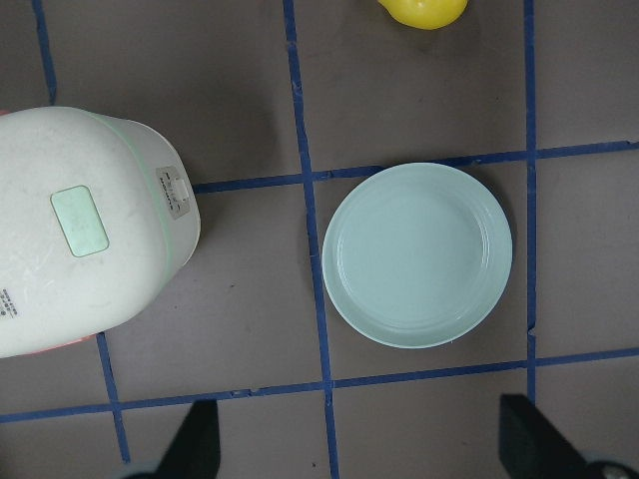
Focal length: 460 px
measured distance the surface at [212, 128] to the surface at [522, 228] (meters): 0.35
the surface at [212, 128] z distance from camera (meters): 0.48
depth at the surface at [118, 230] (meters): 0.31
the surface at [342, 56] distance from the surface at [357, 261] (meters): 0.21
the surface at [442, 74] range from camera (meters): 0.47
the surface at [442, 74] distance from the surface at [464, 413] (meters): 0.39
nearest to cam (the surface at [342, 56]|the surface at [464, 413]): surface at [342, 56]
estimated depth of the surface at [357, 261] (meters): 0.50
